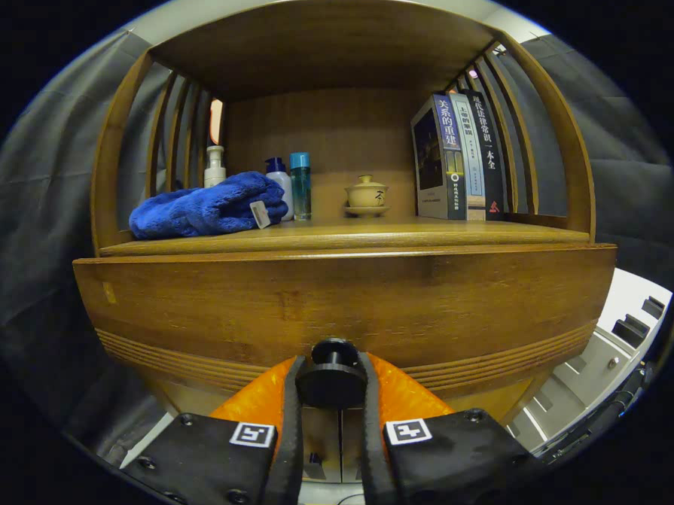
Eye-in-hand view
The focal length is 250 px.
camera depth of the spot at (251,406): 8.4 cm
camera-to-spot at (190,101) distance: 33.5 cm
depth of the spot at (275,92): 48.2 cm
